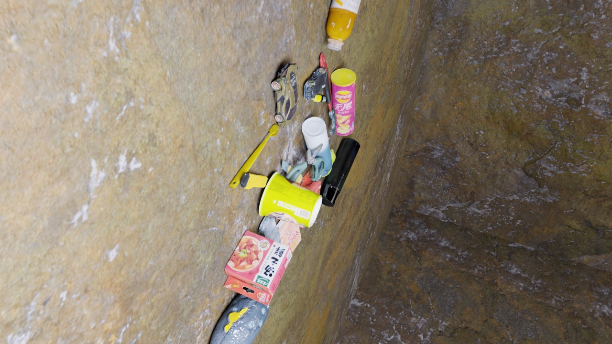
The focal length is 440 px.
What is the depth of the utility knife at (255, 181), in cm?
94.8
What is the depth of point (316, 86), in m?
1.067
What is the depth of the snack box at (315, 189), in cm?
127.6
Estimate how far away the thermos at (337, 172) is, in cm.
149.0
